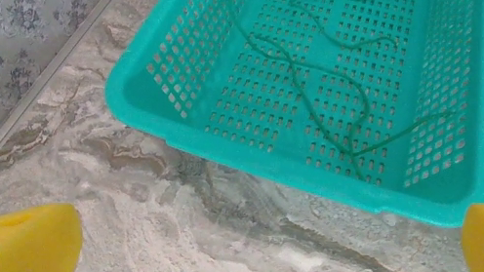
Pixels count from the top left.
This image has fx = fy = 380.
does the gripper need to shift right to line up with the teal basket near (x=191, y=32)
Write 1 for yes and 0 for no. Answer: 0
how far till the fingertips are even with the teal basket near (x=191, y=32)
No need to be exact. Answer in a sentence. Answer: Along where the gripper points, the separation between its tips and the teal basket near (x=191, y=32) is 26 centimeters.
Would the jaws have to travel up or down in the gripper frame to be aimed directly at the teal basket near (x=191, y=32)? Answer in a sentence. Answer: To aim directly at the teal basket near (x=191, y=32), the end effector must shift, in its own frame, down.
